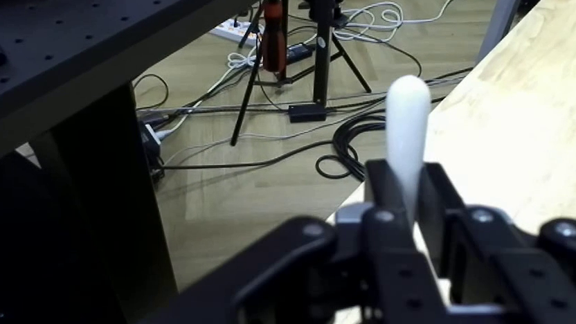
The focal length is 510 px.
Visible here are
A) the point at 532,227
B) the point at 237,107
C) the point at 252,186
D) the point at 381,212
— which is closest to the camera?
the point at 381,212

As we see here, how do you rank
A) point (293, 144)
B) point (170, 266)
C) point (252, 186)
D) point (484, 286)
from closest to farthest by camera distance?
point (484, 286) → point (170, 266) → point (252, 186) → point (293, 144)

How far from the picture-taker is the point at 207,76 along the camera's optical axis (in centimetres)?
173.7

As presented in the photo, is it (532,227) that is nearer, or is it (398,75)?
(532,227)

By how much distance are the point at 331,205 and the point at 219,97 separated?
55.5 cm

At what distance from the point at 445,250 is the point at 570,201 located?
0.443 meters

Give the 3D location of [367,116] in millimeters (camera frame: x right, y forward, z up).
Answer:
(258, 1620, 147)

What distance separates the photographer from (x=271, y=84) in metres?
1.595

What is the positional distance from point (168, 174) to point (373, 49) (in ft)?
3.077

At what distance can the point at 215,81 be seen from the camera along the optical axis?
5.643ft

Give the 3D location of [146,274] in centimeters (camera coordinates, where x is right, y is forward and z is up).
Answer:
(-16.7, 62.0, -13.3)

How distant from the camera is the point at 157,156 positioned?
1401mm

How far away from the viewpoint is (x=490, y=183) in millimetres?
519

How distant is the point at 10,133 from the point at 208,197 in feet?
3.490

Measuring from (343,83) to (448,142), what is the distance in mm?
1201

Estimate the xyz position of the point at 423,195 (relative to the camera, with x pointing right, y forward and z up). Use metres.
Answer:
(0.043, 0.160, -0.011)

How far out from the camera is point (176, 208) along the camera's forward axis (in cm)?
134.1

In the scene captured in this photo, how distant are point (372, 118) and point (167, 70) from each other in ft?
2.363

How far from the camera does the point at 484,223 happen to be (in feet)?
0.404

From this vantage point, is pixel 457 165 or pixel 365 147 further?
pixel 365 147

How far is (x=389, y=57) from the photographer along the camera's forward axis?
1871 mm

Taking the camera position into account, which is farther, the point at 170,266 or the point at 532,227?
the point at 170,266

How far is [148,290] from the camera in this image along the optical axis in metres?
0.639
